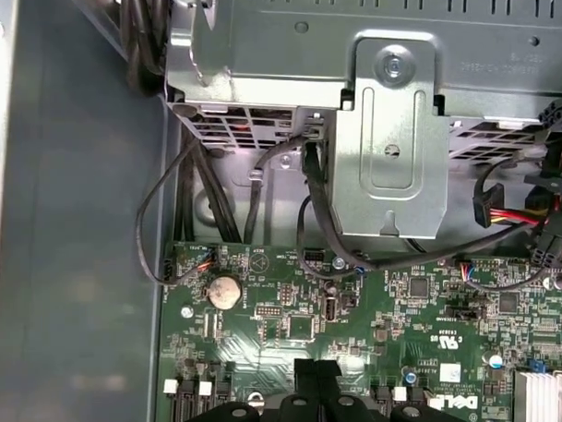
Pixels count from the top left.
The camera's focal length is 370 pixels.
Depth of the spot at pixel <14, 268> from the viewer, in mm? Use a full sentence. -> Seen from the camera, the spot at pixel <14, 268> lies at a depth of 106 mm.
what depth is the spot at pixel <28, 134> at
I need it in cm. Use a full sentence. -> The spot at pixel <28, 134> sits 11.0 cm from the camera.
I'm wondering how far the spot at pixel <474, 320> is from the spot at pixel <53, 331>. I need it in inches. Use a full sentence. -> In the real scene, the spot at pixel <53, 331> and the spot at pixel <474, 320> are separated by 9.0 in, point to point.
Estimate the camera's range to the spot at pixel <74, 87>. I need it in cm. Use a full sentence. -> The spot at pixel <74, 87> is at a depth of 13.3 cm.
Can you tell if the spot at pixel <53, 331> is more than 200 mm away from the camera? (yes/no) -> No.
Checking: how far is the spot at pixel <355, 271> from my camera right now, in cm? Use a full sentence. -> The depth of the spot at pixel <355, 271> is 22.8 cm.
